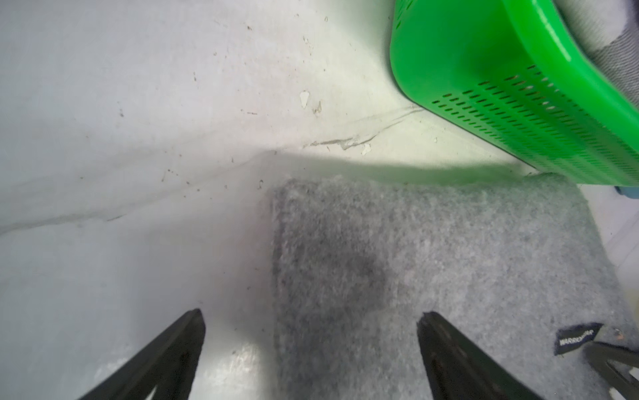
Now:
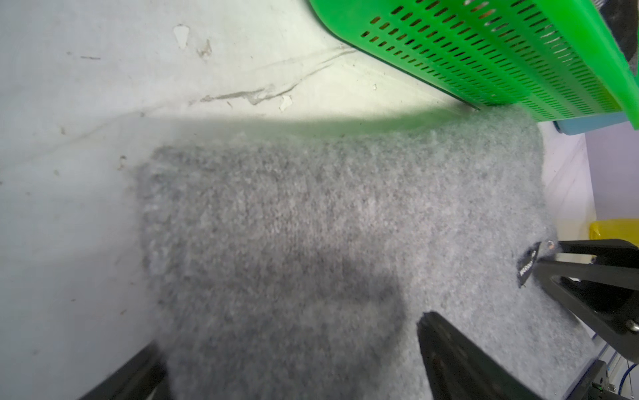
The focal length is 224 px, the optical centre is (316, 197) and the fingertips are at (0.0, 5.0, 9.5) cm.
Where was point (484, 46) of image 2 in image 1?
[540, 122]
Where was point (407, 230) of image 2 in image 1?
[452, 271]
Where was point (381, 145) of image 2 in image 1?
[438, 198]
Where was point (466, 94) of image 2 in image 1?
[519, 152]
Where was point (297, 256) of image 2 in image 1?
[367, 272]
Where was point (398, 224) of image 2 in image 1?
[445, 265]
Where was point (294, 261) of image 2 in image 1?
[364, 275]
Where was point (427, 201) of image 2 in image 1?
[472, 251]
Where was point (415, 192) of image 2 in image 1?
[463, 241]
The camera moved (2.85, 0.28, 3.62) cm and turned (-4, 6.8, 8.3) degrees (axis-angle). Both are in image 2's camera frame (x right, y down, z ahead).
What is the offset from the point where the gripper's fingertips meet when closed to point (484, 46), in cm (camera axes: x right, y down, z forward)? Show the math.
Same point in image 1: (540, 122)
Lens distortion: small, but non-square pixels can throw off triangulation
Depth ~ 13.2 cm
Right of the camera ~ 10.0 cm
Down from the camera ~ -8.3 cm
Offset = (right, down, depth) - fingertips = (10.0, -8.3, 13.2) - (0.0, 5.0, 9.5) = (10.0, -13.3, 3.7) cm
Is that point where the fingertips would close? no
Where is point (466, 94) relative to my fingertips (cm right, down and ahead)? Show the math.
Same point in image 1: (519, 152)
Lens distortion: small, but non-square pixels can throw off triangulation
Depth ~ 20.1 cm
Right of the camera ~ 13.5 cm
Down from the camera ~ -8.6 cm
Offset = (right, down, depth) - fingertips = (13.5, -8.6, 20.1) - (0.0, 5.0, 9.5) = (13.5, -13.6, 10.6) cm
Is that point where the fingertips would close? no
